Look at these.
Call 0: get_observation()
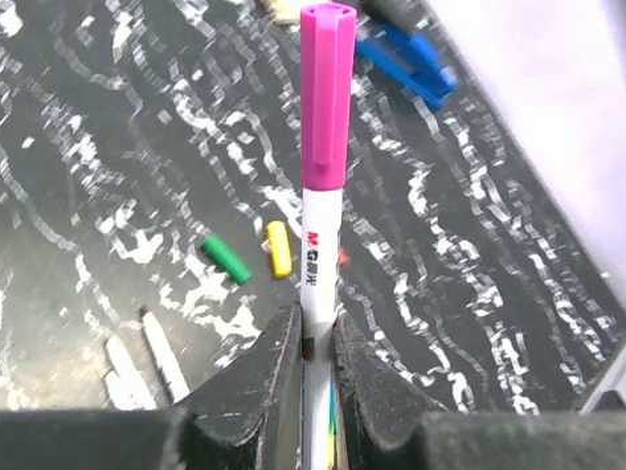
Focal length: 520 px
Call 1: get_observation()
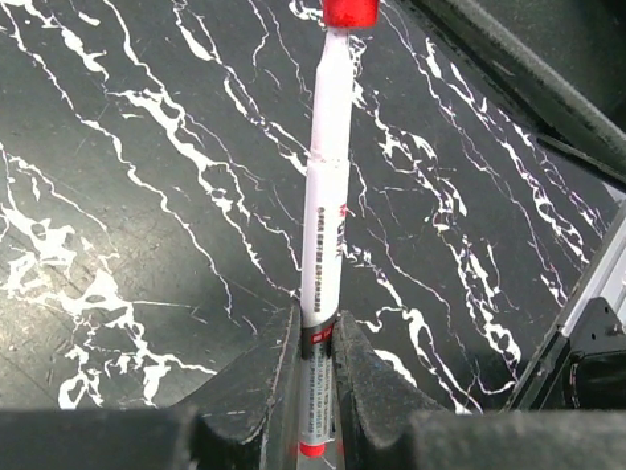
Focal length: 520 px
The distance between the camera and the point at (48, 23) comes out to 30 cm.
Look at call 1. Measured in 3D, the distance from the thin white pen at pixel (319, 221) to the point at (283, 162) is 23 cm.
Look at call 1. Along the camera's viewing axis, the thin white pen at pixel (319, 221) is 12 cm out.
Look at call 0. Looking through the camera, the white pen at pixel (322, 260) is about 14 cm away.
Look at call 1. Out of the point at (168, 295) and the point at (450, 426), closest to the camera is the point at (450, 426).
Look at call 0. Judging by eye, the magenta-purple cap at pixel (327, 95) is 12 cm from the camera.
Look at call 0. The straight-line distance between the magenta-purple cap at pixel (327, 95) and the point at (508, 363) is 45 cm.
